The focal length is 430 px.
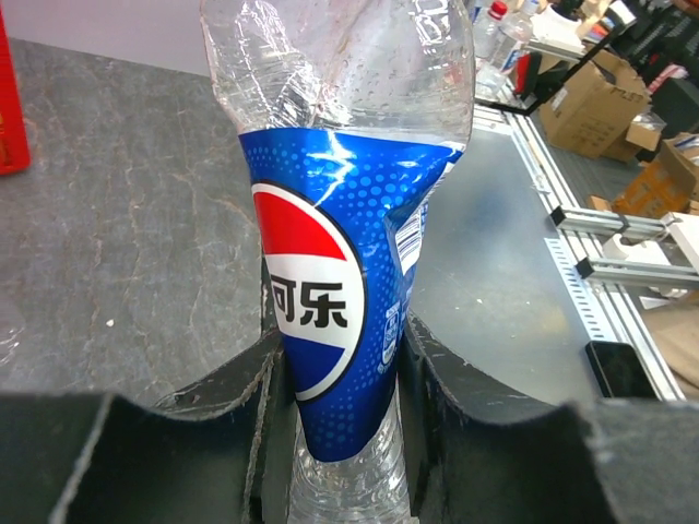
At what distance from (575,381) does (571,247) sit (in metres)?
0.264

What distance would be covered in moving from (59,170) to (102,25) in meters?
0.293

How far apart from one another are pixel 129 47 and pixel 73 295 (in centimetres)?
46.2

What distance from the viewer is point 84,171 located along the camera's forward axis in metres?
0.524

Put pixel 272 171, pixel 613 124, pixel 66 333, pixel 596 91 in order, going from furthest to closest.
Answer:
pixel 613 124 → pixel 596 91 → pixel 66 333 → pixel 272 171

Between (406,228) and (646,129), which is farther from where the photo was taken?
(646,129)

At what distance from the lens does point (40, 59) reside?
2.025ft

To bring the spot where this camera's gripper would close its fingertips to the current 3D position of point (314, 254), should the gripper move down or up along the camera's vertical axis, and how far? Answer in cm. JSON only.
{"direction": "up", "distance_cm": 2.1}

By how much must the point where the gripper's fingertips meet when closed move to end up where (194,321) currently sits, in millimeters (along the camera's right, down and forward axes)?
(-170, 42, 306)

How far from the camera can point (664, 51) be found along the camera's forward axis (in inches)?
134.90

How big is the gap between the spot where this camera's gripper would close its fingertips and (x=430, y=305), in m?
0.426

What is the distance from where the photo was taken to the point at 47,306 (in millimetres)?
418

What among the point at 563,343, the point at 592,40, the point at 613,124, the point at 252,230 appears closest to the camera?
the point at 252,230

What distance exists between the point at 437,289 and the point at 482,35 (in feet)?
1.902

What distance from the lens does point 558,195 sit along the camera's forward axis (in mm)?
813

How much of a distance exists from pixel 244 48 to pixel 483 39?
2.983 feet

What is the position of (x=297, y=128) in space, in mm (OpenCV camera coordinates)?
(-12, -28, 89)

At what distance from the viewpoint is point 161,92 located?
25.70 inches

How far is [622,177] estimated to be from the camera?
2.740 metres

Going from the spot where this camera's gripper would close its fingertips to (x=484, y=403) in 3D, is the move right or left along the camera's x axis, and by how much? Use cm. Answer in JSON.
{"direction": "right", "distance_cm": 2.4}

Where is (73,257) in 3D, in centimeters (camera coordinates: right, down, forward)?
(-30.3, -0.7, 45.5)

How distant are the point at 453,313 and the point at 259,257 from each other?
262mm

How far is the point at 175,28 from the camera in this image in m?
0.675

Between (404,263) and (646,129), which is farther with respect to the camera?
(646,129)

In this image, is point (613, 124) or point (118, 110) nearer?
point (118, 110)

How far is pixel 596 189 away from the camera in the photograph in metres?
2.547

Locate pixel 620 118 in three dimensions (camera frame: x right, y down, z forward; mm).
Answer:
(1613, -883, 2579)
